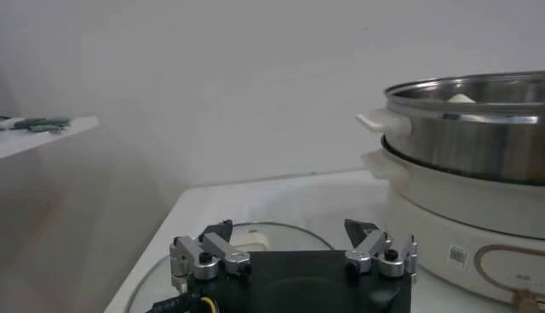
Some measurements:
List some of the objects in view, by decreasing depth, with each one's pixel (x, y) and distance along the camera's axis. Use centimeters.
- white electric cooker: [461, 159]; 26.8 cm
- stainless steel steamer pot: [490, 127]; 24.4 cm

